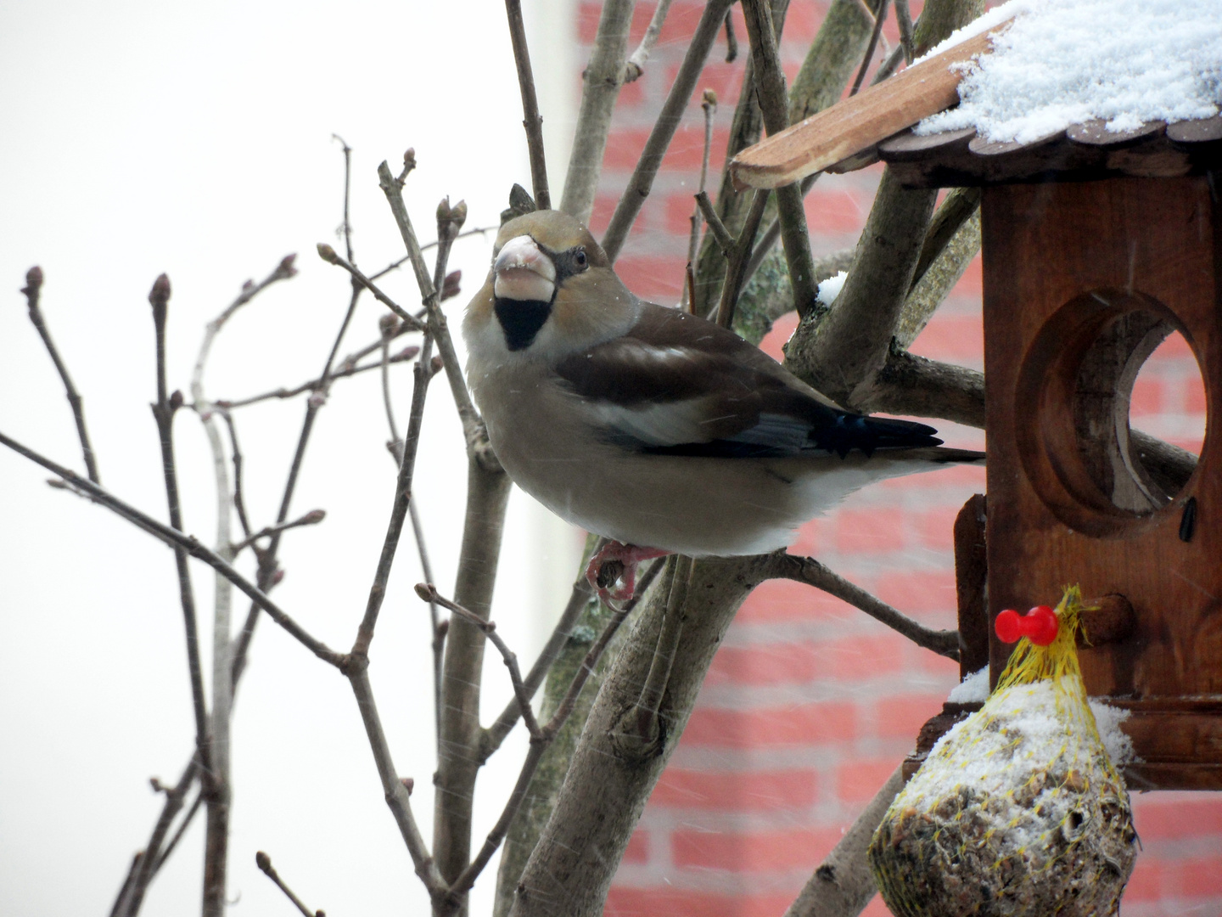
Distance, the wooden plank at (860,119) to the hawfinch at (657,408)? about 136 mm
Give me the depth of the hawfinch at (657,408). about 534 mm
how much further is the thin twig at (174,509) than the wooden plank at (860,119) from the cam about 83 mm
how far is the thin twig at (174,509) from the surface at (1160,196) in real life about 279 mm
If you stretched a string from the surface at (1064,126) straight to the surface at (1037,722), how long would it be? about 136 mm
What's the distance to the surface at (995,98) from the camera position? about 419 mm
